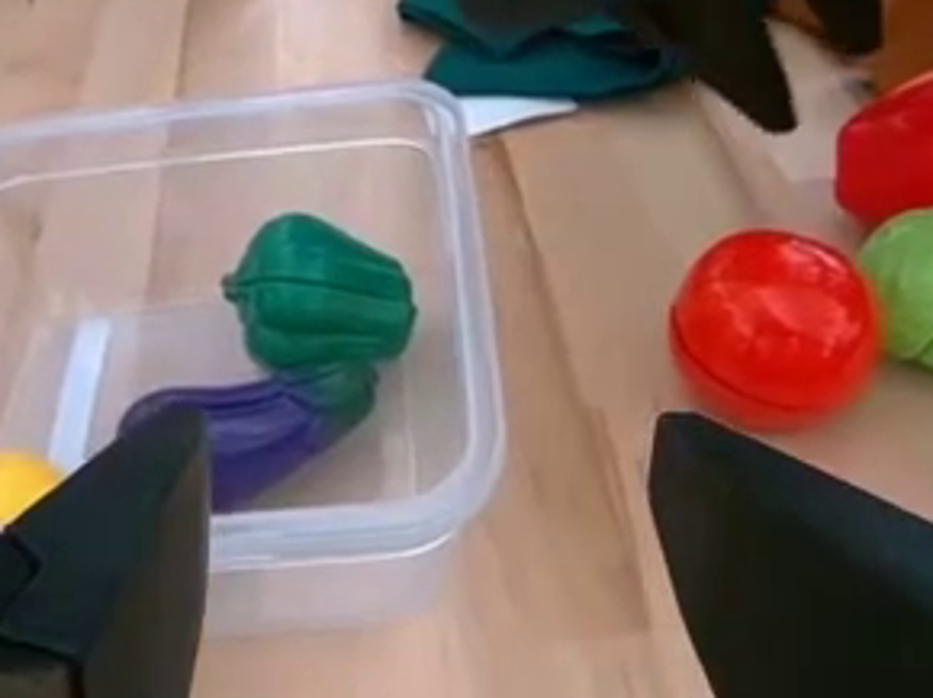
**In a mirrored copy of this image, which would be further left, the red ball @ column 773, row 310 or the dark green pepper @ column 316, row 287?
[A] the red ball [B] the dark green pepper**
A

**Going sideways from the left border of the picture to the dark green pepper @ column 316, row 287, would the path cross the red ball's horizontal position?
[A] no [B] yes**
A

